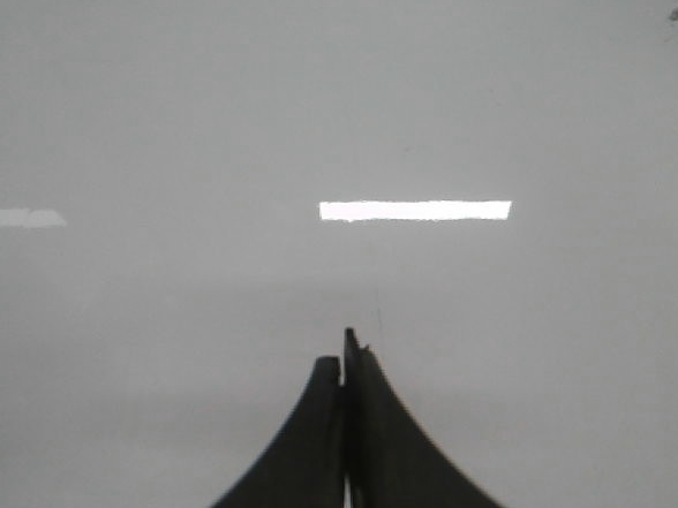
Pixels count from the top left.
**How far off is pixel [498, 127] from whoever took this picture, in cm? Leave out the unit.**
30.6

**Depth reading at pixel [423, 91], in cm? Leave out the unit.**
31.0

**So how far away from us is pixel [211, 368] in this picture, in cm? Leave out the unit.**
31.0

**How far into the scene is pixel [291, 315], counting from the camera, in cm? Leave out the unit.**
30.5

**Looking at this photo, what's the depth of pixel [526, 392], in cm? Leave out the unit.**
28.7

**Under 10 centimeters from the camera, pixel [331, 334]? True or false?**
false

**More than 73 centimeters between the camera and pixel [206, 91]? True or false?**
false

